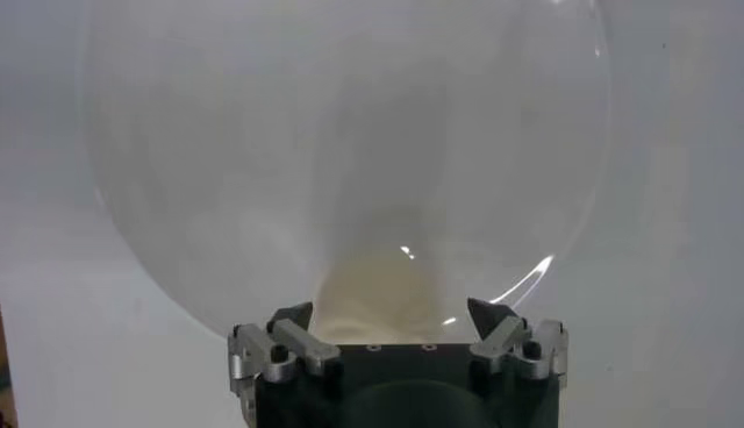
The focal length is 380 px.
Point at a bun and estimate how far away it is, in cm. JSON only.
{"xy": [384, 291], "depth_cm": 27.0}
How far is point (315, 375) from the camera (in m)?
0.15
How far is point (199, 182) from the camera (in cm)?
23.0
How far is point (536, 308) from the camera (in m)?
0.28
